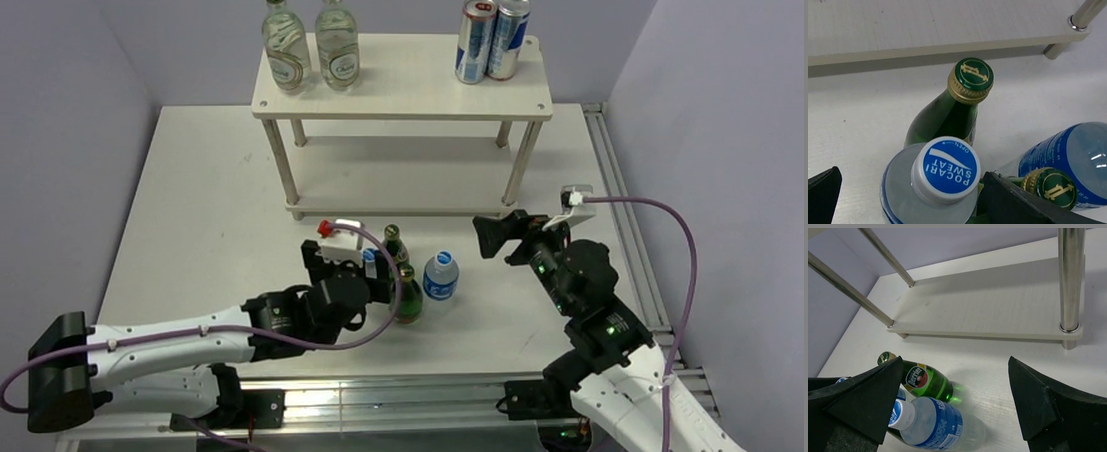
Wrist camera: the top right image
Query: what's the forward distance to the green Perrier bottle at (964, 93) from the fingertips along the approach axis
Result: About 45 millimeters
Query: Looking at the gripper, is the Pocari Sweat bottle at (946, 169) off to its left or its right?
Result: Right
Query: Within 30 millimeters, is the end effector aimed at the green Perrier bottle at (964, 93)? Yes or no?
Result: No
